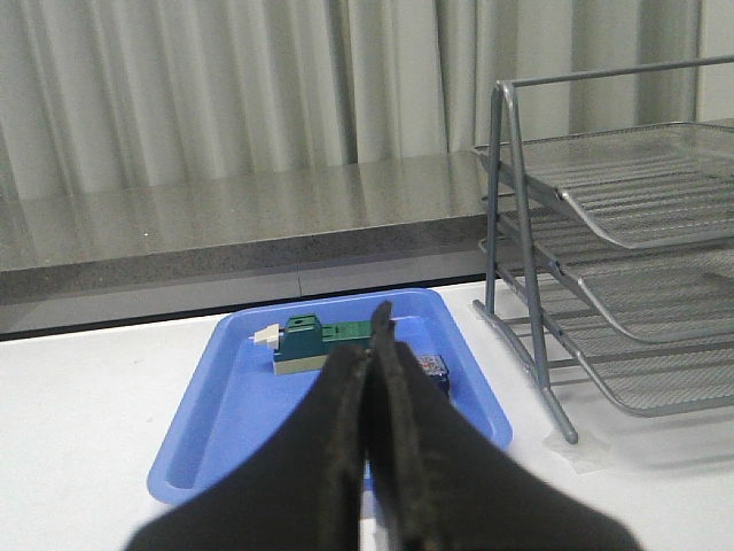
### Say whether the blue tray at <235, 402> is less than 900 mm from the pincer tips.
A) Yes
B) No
A

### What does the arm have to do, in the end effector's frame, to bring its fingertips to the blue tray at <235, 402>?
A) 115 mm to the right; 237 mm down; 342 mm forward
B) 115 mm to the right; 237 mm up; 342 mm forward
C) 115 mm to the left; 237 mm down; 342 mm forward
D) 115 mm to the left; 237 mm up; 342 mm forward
C

